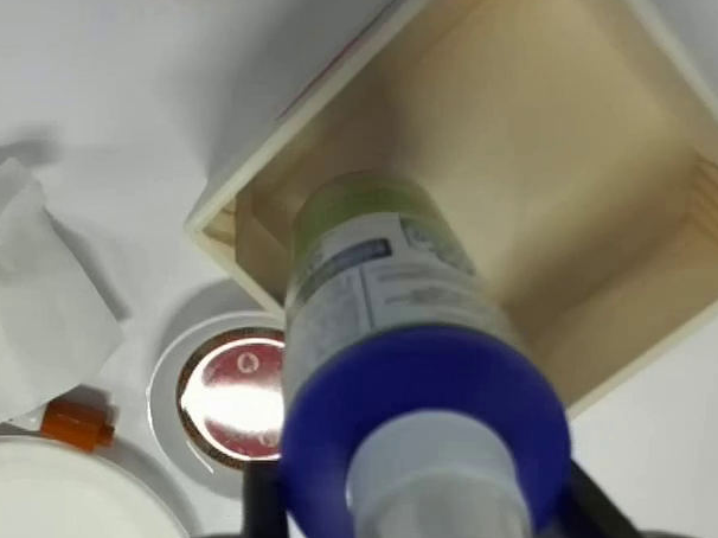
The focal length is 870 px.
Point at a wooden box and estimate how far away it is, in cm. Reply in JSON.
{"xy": [514, 91], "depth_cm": 29.5}
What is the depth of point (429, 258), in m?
0.187
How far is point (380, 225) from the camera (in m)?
0.209
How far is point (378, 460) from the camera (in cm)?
14.6
